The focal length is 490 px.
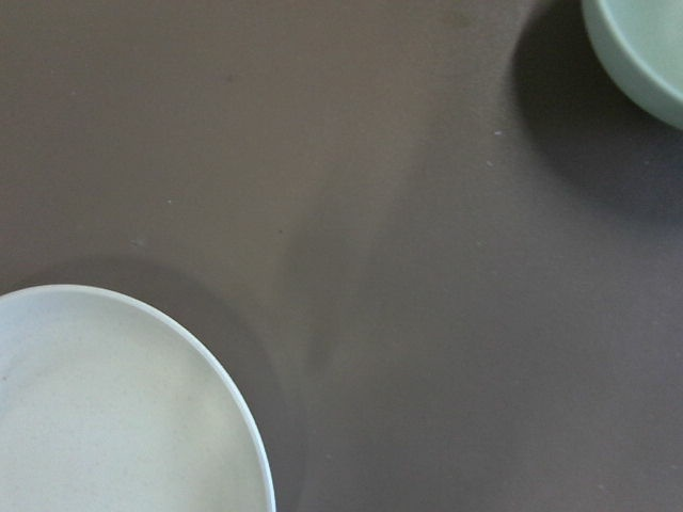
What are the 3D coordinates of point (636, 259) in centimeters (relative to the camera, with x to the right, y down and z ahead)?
(12.8, 0.2, 21.4)

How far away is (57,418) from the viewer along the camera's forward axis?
0.815 ft

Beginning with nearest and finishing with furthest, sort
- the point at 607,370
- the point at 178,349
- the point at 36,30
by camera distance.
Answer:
the point at 607,370 < the point at 178,349 < the point at 36,30

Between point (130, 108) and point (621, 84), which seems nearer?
point (621, 84)

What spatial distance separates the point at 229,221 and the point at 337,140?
6.6 centimetres

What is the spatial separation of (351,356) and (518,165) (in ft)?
0.381

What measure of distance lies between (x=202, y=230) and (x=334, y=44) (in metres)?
0.112

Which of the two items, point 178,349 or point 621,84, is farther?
point 178,349

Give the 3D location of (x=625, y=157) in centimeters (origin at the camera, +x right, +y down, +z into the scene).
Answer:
(12.5, -4.3, 21.7)

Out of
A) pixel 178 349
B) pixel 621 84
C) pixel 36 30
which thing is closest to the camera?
pixel 621 84

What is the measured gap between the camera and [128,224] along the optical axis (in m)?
0.251

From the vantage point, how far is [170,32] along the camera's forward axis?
25.3 cm

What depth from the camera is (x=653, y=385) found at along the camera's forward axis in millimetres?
210

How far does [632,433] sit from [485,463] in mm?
63

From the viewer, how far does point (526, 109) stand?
0.224m

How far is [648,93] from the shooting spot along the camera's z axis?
0.576 feet

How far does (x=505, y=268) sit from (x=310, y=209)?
9.4cm

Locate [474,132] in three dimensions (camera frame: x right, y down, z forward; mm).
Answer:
(61, -56, 227)

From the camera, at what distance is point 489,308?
0.729 feet

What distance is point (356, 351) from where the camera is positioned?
230mm

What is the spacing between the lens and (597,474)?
0.212 meters

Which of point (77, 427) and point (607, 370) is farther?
point (77, 427)

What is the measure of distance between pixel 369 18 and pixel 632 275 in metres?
0.168
